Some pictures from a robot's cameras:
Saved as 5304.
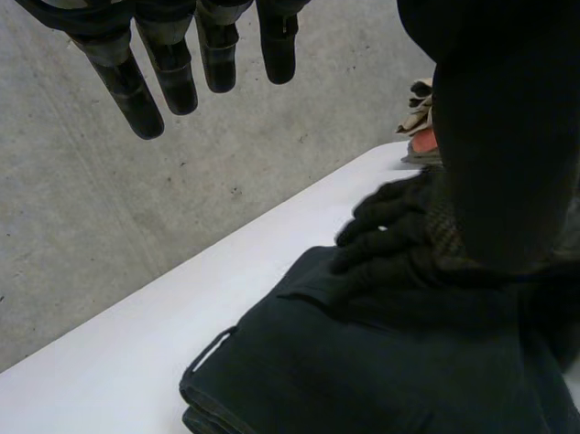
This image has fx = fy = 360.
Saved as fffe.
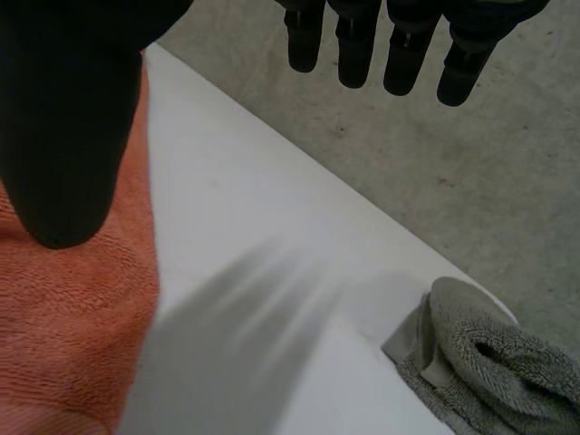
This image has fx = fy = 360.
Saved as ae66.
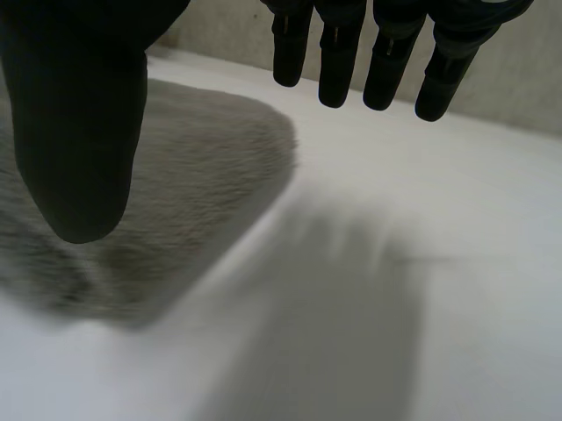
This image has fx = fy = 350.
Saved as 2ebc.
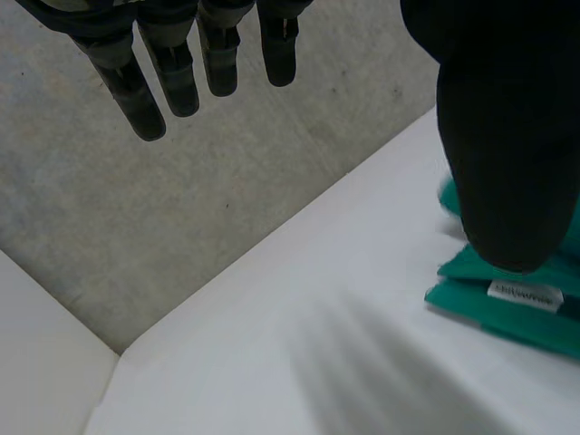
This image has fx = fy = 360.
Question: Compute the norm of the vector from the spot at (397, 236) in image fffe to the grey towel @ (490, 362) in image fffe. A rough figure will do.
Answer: The distance is about 0.35 meters.

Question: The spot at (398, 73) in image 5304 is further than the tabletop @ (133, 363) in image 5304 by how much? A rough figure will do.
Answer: The spot at (398, 73) in image 5304 sits 0.59 meters further back.

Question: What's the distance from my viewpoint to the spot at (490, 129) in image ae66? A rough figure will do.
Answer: Around 0.54 meters.

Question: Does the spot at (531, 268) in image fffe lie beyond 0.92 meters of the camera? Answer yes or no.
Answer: no

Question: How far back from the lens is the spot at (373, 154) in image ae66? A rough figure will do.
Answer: Looks like 0.35 meters.

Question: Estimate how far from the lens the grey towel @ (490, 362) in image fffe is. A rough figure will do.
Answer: 0.26 meters from the camera.

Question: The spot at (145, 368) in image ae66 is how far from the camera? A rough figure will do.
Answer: I'd estimate 0.13 meters.

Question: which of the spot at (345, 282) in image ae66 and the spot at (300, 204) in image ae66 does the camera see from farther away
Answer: The spot at (300, 204) in image ae66.

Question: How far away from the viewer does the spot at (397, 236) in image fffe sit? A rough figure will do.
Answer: Approximately 0.61 meters.

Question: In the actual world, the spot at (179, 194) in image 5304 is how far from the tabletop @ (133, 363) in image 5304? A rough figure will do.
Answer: Roughly 0.34 meters.

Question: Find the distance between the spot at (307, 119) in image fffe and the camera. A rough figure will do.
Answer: About 0.69 meters from the camera.

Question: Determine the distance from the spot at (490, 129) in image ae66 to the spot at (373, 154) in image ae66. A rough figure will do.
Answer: I get 0.32 meters.

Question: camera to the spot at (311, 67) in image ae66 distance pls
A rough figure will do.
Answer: Somewhere near 0.70 meters.

